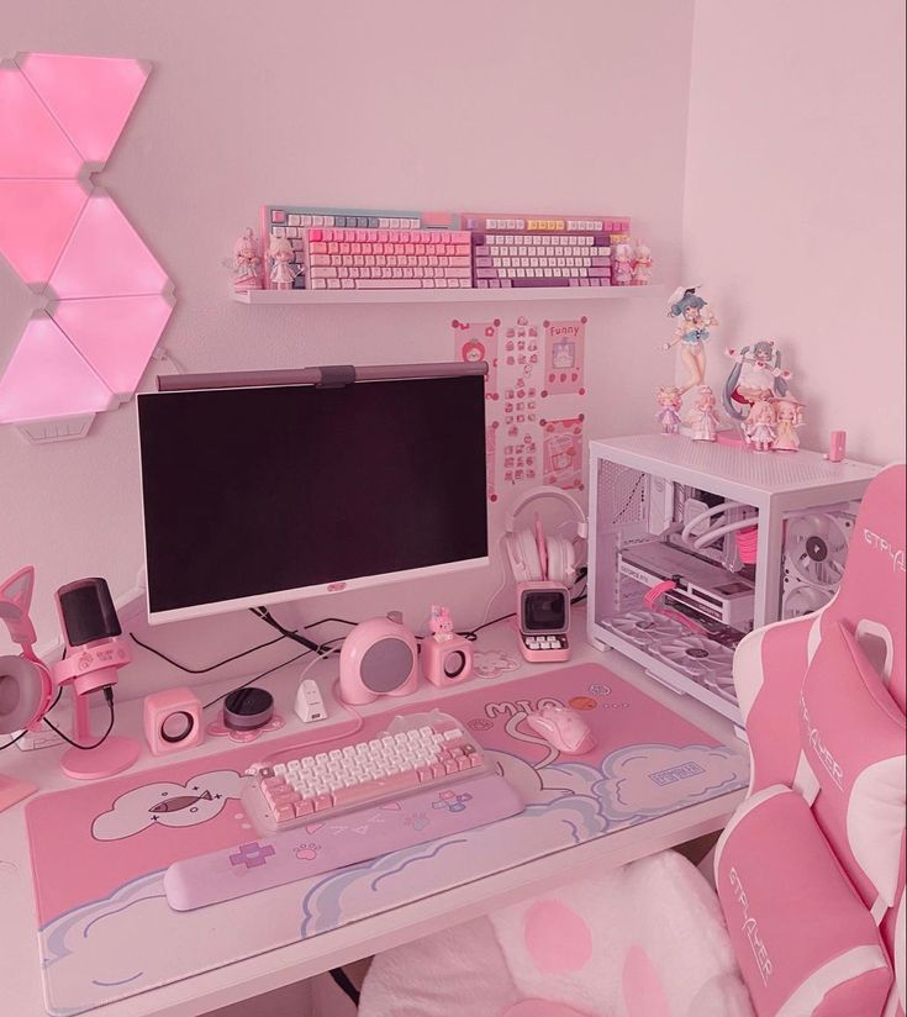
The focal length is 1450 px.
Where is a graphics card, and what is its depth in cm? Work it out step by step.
Location: (691, 581)
Edges: (622, 549), (753, 611)
Apparent size = sqrt((753 - 622)**2 + (611 - 549)**2) = 145 px
Real size ~ 22.5 cm
Depth = focal length * real size / apparent size = 1450 * 22.5 / 145 = 225.0 cm
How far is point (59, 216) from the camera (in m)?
2.09
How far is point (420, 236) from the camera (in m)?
2.30
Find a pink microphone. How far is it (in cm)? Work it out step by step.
Location: (93, 674)
Edges: (85, 580), (98, 775)
Apparent size = sqrt((98 - 85)**2 + (775 - 580)**2) = 195 px
Real size ~ 27.8 cm
Depth = focal length * real size / apparent size = 1450 * 27.8 / 195 = 206.7 cm
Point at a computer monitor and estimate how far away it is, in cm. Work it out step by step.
Location: (307, 489)
Edges: (144, 516), (483, 459)
Apparent size = sqrt((483 - 144)**2 + (516 - 459)**2) = 344 px
Real size ~ 50.9 cm
Depth = focal length * real size / apparent size = 1450 * 50.9 / 344 = 214.5 cm
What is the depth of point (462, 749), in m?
2.04
